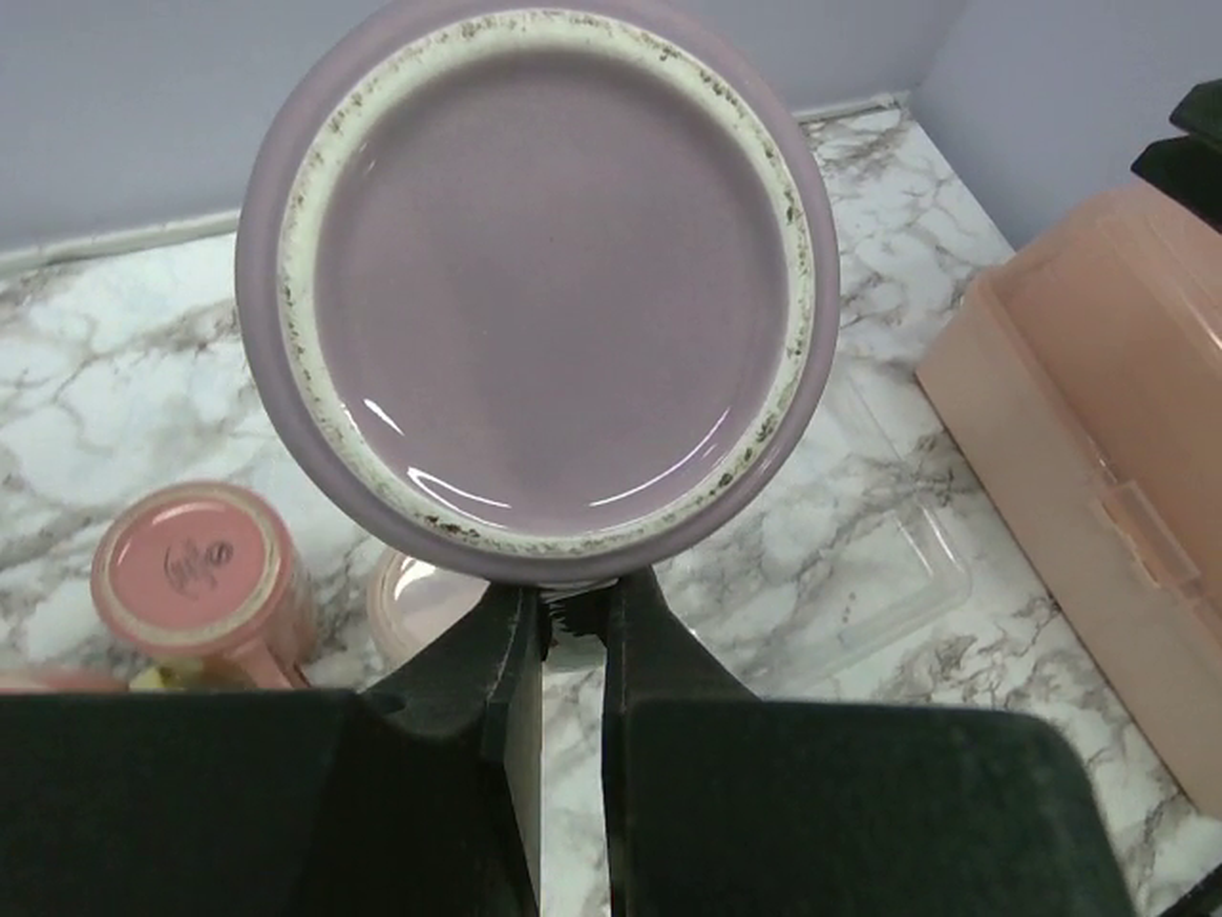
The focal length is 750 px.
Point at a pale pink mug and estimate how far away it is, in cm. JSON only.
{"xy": [201, 581], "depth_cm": 34.5}
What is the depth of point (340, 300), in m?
0.097
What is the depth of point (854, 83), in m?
0.771
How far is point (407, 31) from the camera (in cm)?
9.3
